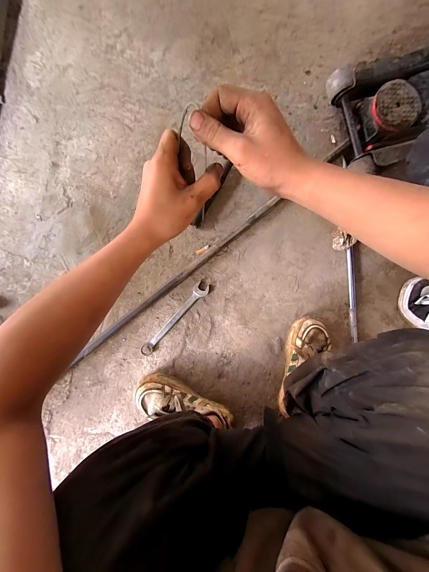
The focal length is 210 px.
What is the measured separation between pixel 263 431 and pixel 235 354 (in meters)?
0.20

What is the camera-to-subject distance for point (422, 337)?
211 millimetres

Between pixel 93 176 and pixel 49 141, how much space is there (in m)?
0.15

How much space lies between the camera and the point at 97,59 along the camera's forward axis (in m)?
0.57

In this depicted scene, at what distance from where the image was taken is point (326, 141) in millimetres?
573

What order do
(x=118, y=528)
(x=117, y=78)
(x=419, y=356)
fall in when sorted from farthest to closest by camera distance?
(x=117, y=78) → (x=419, y=356) → (x=118, y=528)

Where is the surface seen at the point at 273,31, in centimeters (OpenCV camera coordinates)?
(15.8, -68.5, 57.5)

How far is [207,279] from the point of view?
573 millimetres

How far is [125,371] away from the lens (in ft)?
1.89

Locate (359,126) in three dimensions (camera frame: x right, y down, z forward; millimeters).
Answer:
(379, -416, 556)

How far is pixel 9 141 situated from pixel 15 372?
2.303 ft

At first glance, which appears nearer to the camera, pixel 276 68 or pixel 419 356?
pixel 419 356

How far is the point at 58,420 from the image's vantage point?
1.900 feet

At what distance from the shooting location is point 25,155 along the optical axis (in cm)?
56.7

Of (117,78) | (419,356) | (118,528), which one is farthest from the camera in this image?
(117,78)

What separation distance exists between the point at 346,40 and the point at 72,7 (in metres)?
0.74

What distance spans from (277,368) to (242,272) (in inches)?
10.92

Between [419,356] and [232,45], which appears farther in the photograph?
[232,45]

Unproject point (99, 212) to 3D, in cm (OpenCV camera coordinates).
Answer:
(-30.9, -19.6, 57.1)

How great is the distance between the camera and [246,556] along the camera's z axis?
0.658ft

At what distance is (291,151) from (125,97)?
61.0cm

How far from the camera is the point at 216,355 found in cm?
57.9

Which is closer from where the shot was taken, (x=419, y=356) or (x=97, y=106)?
(x=419, y=356)
